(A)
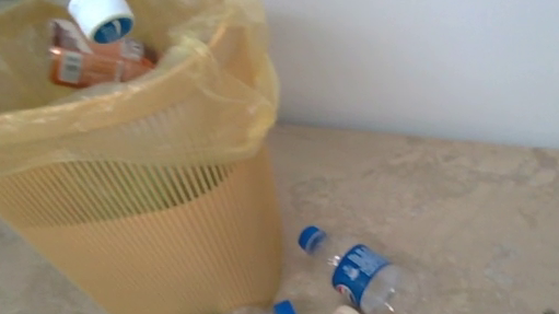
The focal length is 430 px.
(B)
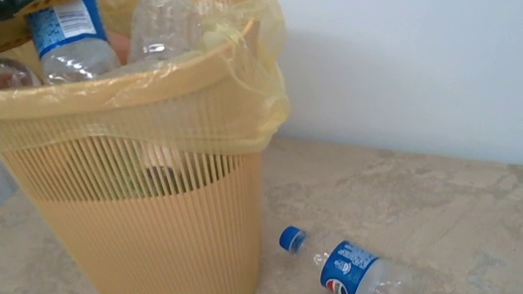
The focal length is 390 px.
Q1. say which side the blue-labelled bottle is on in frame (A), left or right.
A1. Right.

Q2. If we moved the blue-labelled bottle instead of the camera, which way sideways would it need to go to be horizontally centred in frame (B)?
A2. Left.

